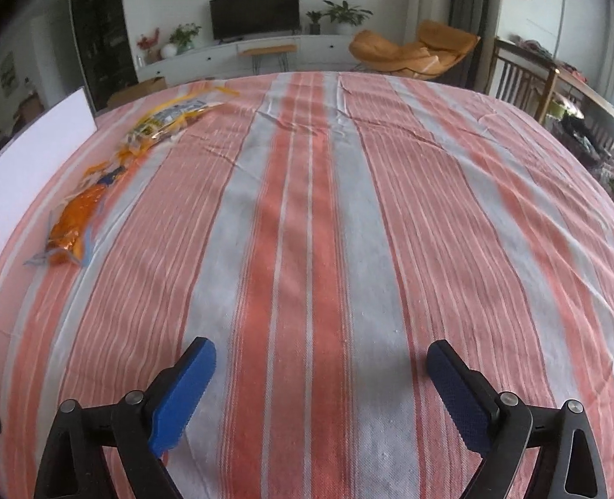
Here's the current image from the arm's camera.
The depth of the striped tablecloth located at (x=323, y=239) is 14 centimeters.
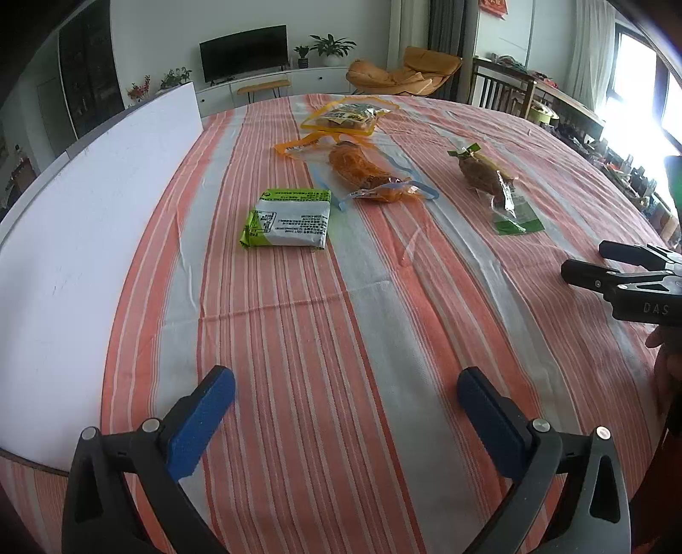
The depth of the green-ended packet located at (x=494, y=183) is 21 centimeters.
